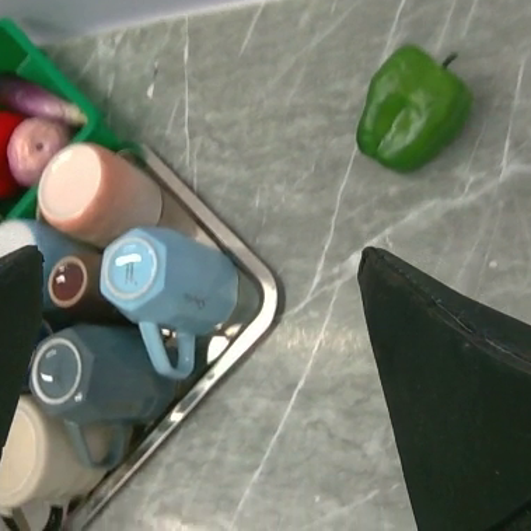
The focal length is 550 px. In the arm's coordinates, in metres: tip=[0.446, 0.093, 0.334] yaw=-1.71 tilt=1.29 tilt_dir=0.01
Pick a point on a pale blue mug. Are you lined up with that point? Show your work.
Pale blue mug: pixel (164, 279)
Going straight down, the gripper lands at: (406, 359)
Gap right in the image ~ -0.145 m
Gap up in the image ~ 0.051 m
Image right, in the arm's axes = (cos(yaw), sin(yaw)) = (cos(-1.71), sin(-1.71)) = (-0.139, -0.990)
Image up, in the arm's axes = (-sin(yaw), cos(yaw)) = (0.990, -0.139)
Move = gap right * image right + gap up * image up = -0.145 * (-0.139, -0.990) + 0.051 * (0.990, -0.139) = (0.071, 0.136) m
New position = tip + move = (0.446, 0.093) + (0.071, 0.136) = (0.517, 0.229) m
Distance to move = sqrt(0.071**2 + 0.136**2) = 0.153 m
Lined up (within 0.02 m)? 0.153 >= 0.02, so no
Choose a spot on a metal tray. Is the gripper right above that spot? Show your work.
Metal tray: pixel (255, 314)
Going straight down, the gripper lands at: (406, 359)
Gap right in the image ~ -0.120 m
Gap up in the image ~ 0.041 m
Image right, in the arm's axes = (cos(yaw), sin(yaw)) = (cos(-1.71), sin(-1.71)) = (-0.139, -0.990)
Image up, in the arm's axes = (-sin(yaw), cos(yaw)) = (0.990, -0.139)
Move = gap right * image right + gap up * image up = -0.120 * (-0.139, -0.990) + 0.041 * (0.990, -0.139) = (0.057, 0.113) m
New position = tip + move = (0.446, 0.093) + (0.057, 0.113) = (0.503, 0.206) m
Distance to move = sqrt(0.057**2 + 0.113**2) = 0.127 m
Lined up (within 0.02 m)? 0.127 >= 0.02, so no
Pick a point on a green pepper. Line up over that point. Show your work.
Green pepper: pixel (416, 109)
Going straight down, the gripper lands at: (406, 359)
Gap right in the image ~ 0.038 m
Gap up in the image ~ 0.169 m
Image right, in the arm's axes = (cos(yaw), sin(yaw)) = (cos(-1.71), sin(-1.71)) = (-0.139, -0.990)
Image up, in the arm's axes = (-sin(yaw), cos(yaw)) = (0.990, -0.139)
Move = gap right * image right + gap up * image up = 0.038 * (-0.139, -0.990) + 0.169 * (0.990, -0.139) = (0.162, -0.061) m
New position = tip + move = (0.446, 0.093) + (0.162, -0.061) = (0.608, 0.032) m
Distance to move = sqrt(0.162**2 + (-0.061)**2) = 0.173 m
Lined up before moving (within 0.02 m)? 0.173 >= 0.02, so no
